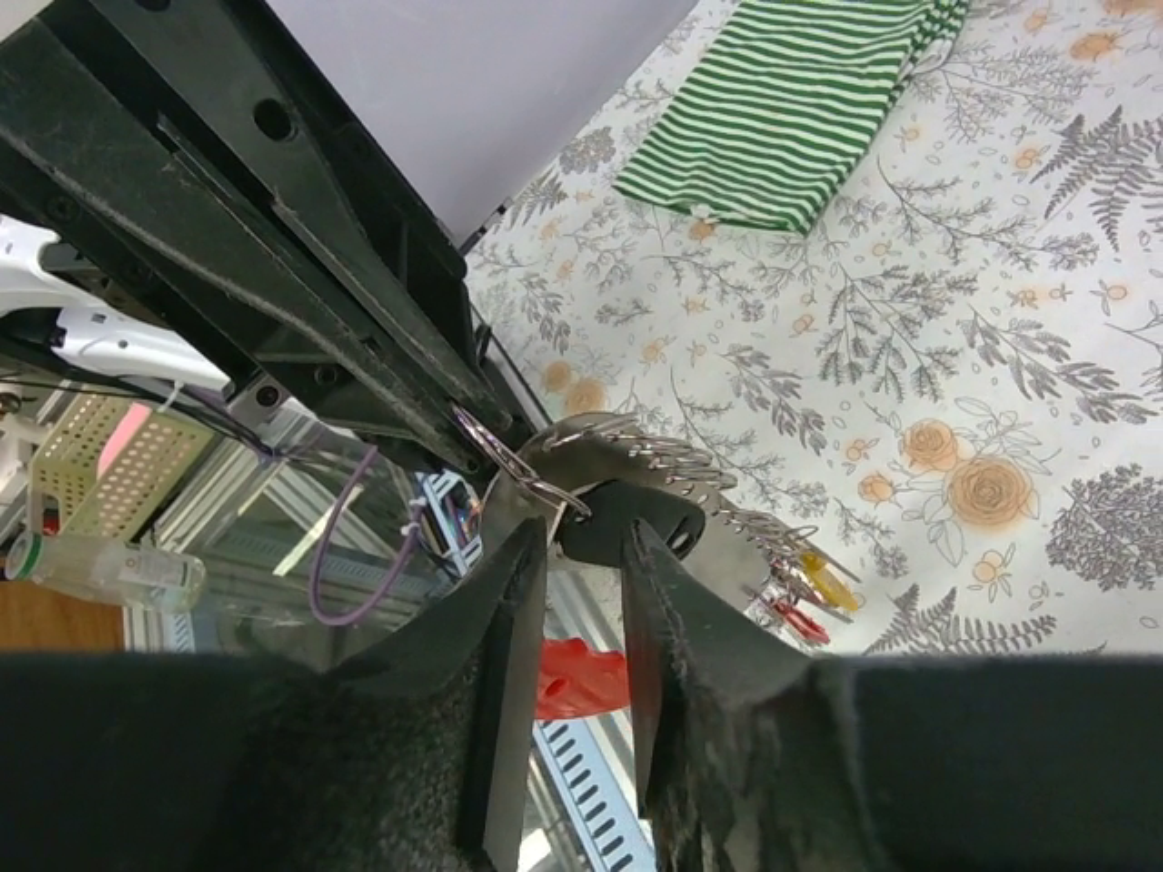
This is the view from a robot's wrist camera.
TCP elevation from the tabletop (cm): 30
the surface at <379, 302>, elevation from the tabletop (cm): 34
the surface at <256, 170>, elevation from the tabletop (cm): 36
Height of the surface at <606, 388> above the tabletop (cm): 0
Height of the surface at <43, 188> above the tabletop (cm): 38
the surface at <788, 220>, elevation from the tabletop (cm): 2
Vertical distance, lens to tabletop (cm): 42
